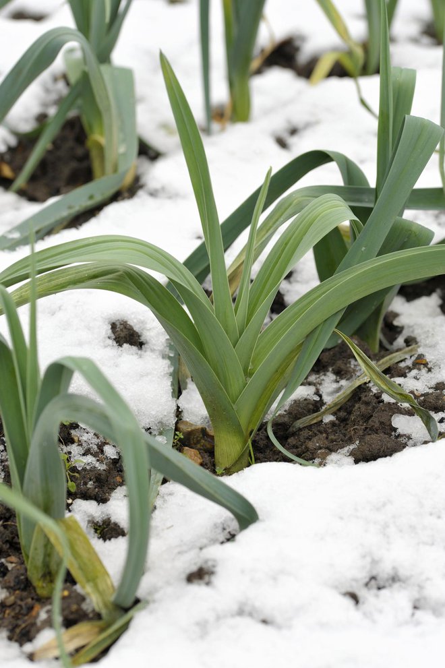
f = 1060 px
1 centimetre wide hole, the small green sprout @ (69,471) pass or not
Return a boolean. false
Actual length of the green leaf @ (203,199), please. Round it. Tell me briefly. I'd put the green leaf @ (203,199) at 29 centimetres.
